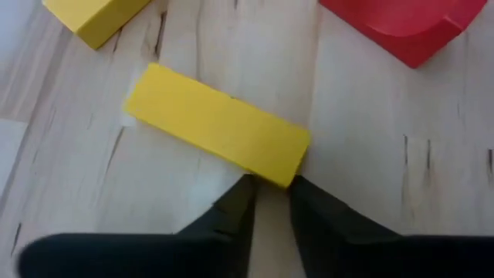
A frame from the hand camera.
in-plane offset from the gripper's centerline to the yellow block located at (76, 12): Left: 3.0 inches and up: 2.7 inches
claw tip to the red block located at (422, 34) distance: 3.1 inches
fingertip plane to the yellow block located at (76, 12): 0.4 inches
